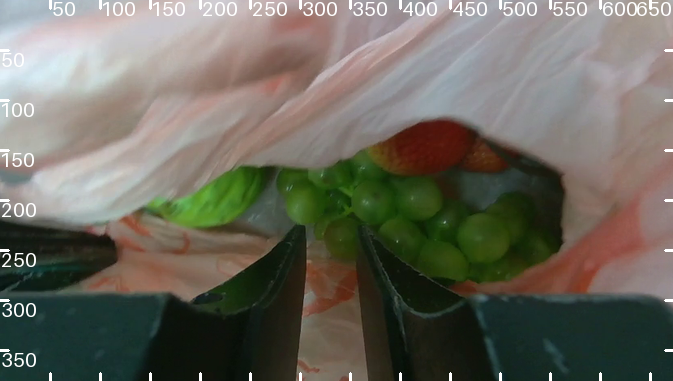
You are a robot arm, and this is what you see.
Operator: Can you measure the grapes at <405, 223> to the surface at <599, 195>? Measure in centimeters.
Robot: 7.2
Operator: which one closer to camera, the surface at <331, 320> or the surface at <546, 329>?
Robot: surface at <546, 329>
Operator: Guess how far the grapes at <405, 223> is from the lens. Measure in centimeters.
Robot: 15.3
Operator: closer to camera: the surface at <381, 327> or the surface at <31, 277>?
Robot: surface at <381, 327>
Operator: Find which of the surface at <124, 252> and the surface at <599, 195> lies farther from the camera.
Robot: surface at <124, 252>
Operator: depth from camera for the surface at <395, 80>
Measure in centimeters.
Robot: 11.1
